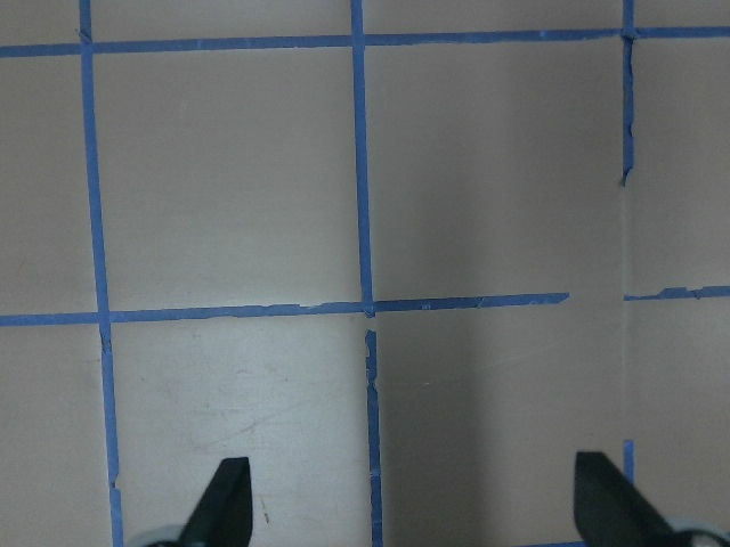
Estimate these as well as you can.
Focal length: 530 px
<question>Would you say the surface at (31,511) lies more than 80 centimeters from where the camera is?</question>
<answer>No</answer>
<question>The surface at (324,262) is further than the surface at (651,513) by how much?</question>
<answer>37.2 centimeters</answer>
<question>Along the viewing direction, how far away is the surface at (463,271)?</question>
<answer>48.8 centimeters</answer>
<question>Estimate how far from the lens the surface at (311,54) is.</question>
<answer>47.3 centimeters</answer>
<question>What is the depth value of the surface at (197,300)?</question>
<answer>48.3 centimeters</answer>
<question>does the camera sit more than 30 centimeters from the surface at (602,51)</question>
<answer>Yes</answer>
